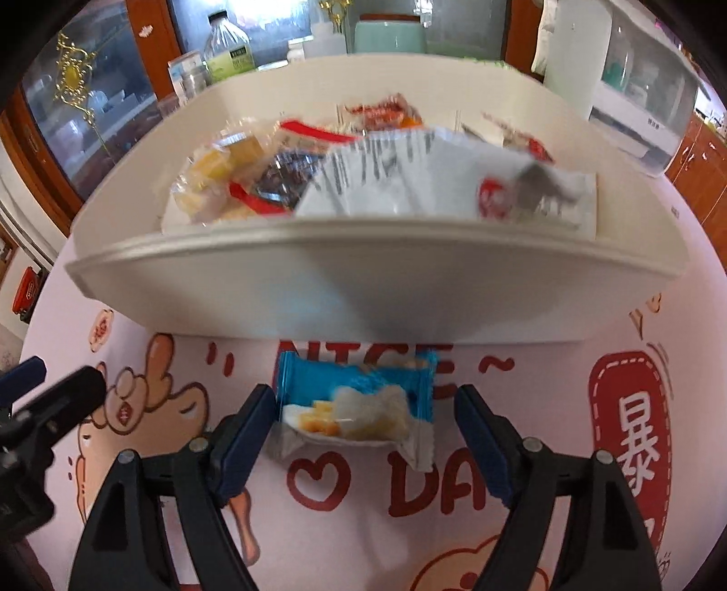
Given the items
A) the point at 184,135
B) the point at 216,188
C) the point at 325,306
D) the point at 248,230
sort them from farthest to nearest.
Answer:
the point at 184,135 → the point at 216,188 → the point at 325,306 → the point at 248,230

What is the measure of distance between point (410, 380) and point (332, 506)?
69mm

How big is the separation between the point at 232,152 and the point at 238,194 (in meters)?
0.027

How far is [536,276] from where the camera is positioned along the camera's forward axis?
0.070m

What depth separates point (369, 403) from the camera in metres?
0.097

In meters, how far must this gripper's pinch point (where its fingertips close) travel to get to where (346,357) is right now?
0.019

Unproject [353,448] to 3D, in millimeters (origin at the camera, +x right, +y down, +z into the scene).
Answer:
(-5, 62, 115)

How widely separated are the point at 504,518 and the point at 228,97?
39.1cm

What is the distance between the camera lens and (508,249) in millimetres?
60

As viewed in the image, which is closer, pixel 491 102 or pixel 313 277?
pixel 313 277

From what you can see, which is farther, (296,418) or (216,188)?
(216,188)

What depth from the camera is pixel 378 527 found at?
0.318 feet

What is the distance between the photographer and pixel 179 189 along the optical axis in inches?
5.04

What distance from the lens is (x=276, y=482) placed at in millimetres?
108

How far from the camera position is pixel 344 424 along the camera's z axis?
0.313 ft

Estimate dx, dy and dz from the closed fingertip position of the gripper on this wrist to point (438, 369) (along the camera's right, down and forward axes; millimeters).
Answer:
(35, -9, 1)

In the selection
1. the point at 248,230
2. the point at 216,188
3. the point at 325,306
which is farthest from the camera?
the point at 216,188

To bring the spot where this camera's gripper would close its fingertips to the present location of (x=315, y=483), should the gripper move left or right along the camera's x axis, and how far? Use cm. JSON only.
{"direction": "left", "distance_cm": 2.3}

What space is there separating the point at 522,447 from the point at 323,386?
7.7 cm

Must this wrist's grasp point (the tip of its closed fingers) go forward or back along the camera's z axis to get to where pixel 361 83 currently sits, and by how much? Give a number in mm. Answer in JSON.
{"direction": "forward", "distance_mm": 66}

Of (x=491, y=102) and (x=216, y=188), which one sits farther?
(x=491, y=102)

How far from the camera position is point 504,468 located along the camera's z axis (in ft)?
0.211

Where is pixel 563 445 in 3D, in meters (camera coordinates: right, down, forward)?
(0.104, 0.069, 0.105)

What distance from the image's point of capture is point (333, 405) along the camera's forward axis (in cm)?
9.9

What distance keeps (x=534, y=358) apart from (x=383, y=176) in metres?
0.120

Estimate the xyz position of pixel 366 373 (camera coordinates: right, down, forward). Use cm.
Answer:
(0.1, 2.3, 10.3)
